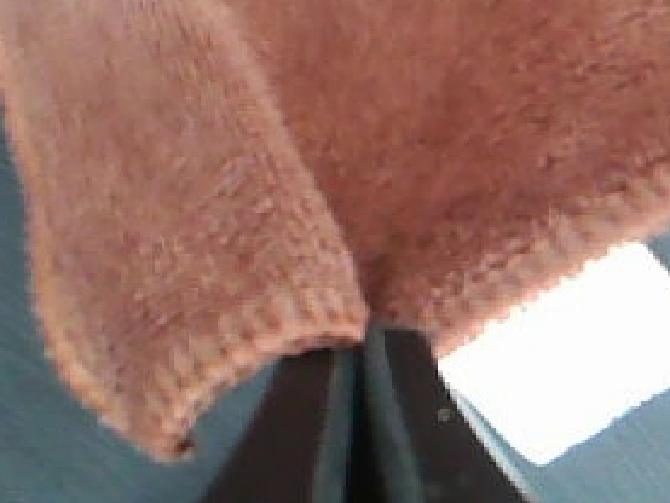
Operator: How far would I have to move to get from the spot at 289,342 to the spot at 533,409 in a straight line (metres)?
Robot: roughly 0.14 metres
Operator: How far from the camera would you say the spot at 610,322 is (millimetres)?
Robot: roughly 240 millimetres
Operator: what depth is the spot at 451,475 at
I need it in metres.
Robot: roughly 0.09 metres
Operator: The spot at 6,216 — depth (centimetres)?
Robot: roughly 22 centimetres
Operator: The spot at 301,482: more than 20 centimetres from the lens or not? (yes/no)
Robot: no
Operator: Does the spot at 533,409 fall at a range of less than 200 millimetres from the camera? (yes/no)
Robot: no
